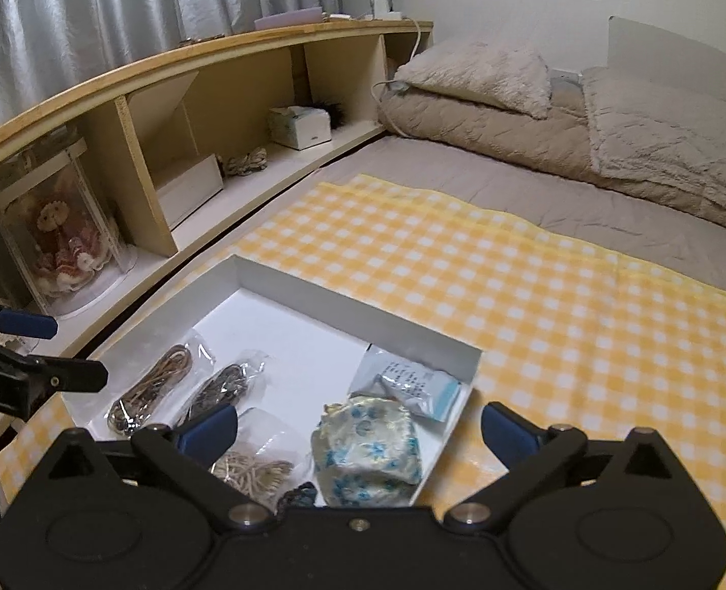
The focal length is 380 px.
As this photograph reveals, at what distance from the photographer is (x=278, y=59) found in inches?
33.33

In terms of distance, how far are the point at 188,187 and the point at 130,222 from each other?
0.422ft

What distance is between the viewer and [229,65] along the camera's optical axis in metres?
0.711

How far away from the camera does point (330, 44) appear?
86.0 cm

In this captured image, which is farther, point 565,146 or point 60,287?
point 565,146

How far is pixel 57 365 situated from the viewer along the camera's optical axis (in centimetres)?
14.2

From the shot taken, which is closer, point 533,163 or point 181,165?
point 181,165

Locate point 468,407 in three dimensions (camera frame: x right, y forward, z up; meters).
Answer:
(0.099, 0.333, -0.104)

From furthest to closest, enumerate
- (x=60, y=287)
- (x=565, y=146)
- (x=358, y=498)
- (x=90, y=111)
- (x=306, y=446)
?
(x=565, y=146), (x=60, y=287), (x=90, y=111), (x=306, y=446), (x=358, y=498)

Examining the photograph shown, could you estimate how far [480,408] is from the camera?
33.1cm

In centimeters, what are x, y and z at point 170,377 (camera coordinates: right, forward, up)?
(-19.8, 34.7, -8.3)

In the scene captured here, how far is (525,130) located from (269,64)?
2.131 ft

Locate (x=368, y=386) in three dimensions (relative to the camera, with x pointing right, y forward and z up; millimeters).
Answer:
(5, 328, -81)

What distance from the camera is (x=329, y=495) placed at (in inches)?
9.97

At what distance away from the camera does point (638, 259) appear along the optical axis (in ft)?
1.550

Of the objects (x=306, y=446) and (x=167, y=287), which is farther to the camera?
(x=167, y=287)

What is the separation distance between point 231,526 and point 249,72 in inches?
37.85

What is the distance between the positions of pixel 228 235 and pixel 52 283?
0.970ft

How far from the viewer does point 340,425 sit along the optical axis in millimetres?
265

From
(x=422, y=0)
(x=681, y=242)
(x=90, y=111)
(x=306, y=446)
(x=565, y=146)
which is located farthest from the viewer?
(x=422, y=0)

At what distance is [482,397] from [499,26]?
1117 millimetres

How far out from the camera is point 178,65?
40.7cm

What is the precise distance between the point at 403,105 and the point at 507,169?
1.023ft
